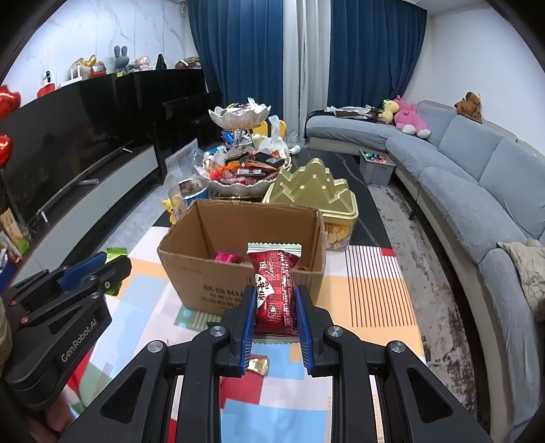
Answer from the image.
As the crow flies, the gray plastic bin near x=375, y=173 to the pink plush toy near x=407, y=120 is 91.4 centimeters.
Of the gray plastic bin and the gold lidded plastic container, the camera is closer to the gold lidded plastic container.
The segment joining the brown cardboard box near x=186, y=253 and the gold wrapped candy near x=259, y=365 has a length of 23.1 centimeters.
